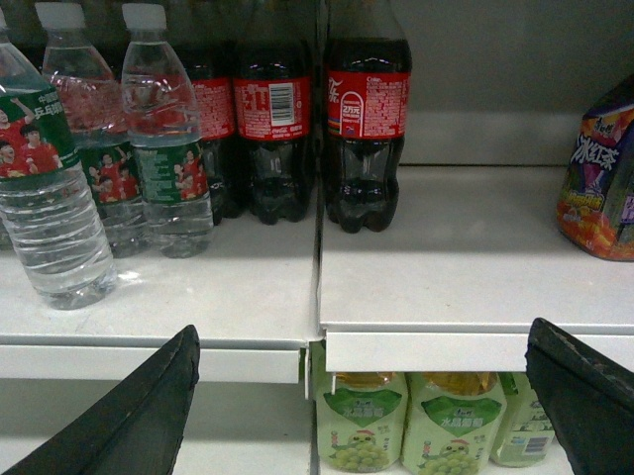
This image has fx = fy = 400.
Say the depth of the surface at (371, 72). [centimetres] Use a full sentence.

From the viewpoint of this photo, the surface at (371, 72) is 35.1 cm away.

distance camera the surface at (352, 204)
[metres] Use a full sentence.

Along the camera's viewing axis, the surface at (352, 204) is 0.412 m out.

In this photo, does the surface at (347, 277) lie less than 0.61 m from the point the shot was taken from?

Yes

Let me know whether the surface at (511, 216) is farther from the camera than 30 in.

No

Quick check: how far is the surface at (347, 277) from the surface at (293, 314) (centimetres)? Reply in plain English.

Straight-line distance, the surface at (347, 277) to the surface at (293, 314): 6.0 cm.

